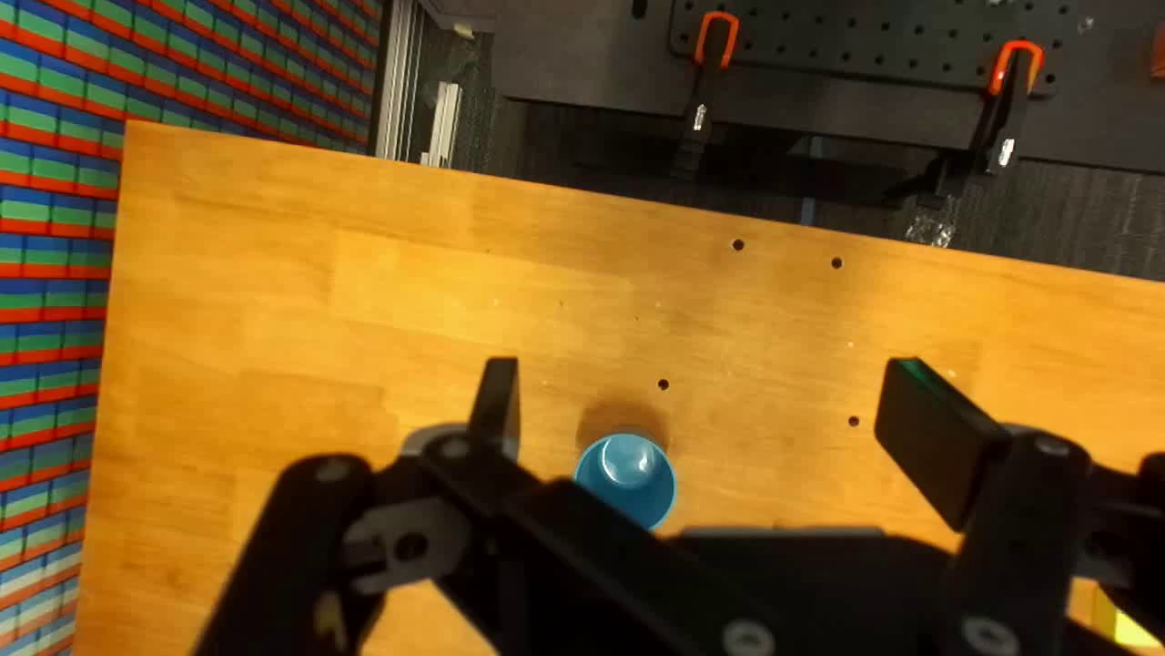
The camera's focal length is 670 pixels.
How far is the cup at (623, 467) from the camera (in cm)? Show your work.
Actual span ≈ 8.1 cm
Edge pixels: (590, 445), (674, 501)
Apparent span = √((674 - 590)² + (501 - 445)²) = 101 px
Depth = focal length × actual span / apparent span = 670 × 8.1 / 101 = 53.7 cm
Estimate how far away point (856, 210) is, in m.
1.234
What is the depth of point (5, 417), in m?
0.592
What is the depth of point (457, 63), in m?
1.311
